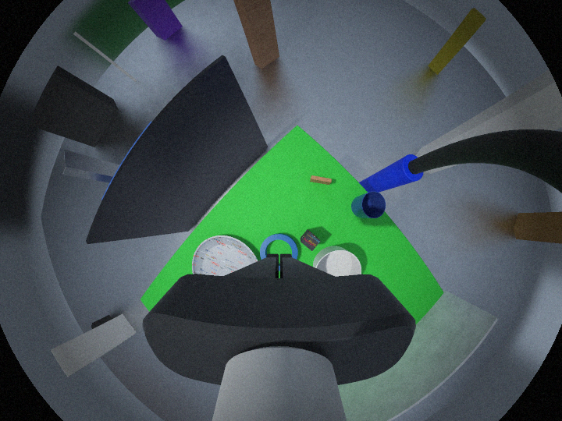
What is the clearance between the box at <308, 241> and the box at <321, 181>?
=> approximately 5.4 inches
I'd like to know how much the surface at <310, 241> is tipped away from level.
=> approximately 0 deg
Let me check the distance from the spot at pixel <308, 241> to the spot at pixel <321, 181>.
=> approximately 6.7 inches
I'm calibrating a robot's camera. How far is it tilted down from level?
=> approximately 85 deg
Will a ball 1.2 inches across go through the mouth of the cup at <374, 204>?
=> yes
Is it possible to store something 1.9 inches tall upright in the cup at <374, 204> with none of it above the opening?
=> yes
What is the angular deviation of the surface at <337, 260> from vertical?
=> approximately 90 deg
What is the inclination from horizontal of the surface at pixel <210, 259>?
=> approximately 0 deg
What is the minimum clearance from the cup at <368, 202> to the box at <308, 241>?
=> approximately 5.0 inches
